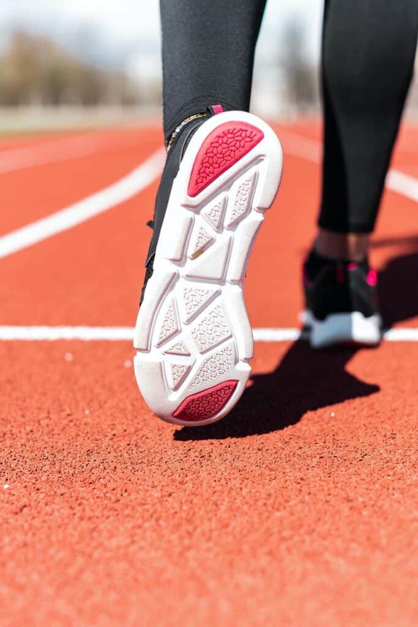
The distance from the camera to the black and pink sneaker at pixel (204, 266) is 88.2 centimetres.
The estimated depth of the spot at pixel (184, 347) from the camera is 89.3 centimetres.
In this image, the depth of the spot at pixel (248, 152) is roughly 87.2 centimetres.
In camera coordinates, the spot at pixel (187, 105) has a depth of 92.2 centimetres.
